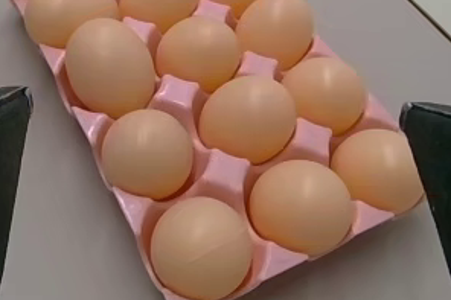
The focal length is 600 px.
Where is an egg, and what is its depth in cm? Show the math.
Pixel: (201, 247)
Endpoints: (155, 226), (248, 272)
Apparent span = √((248 − 155)² + (272 − 226)²) = 104 px
Actual span ≈ 3.8 cm
Distance from the camera = focal length × actual span / apparent span = 600 × 3.8 / 104 = 21.9 cm
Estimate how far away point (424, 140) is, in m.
0.096
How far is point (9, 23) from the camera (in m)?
0.354
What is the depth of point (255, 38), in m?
0.309
